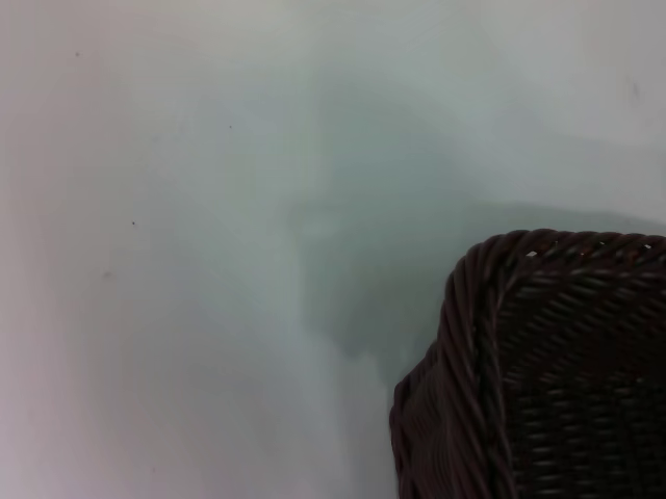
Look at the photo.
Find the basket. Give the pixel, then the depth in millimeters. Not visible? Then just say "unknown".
(x=552, y=364), 292 millimeters
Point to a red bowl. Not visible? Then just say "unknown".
unknown
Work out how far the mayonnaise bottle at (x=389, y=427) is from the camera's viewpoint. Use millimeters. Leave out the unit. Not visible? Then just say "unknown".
unknown
